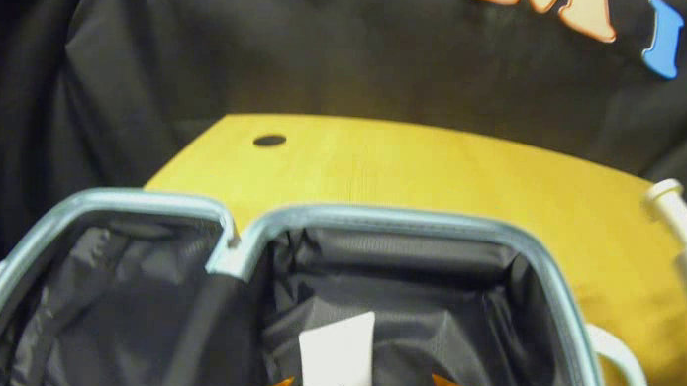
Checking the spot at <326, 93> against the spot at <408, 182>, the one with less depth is the spot at <408, 182>.
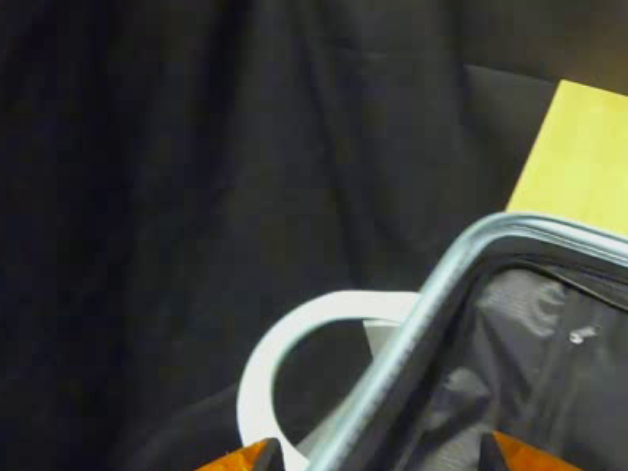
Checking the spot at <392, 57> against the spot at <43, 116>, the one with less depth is the spot at <43, 116>.
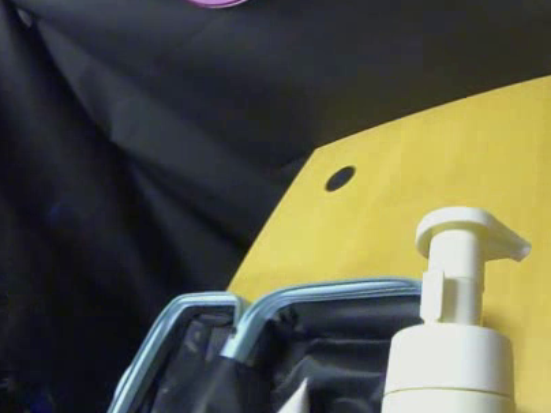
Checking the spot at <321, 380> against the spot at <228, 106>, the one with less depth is the spot at <321, 380>.
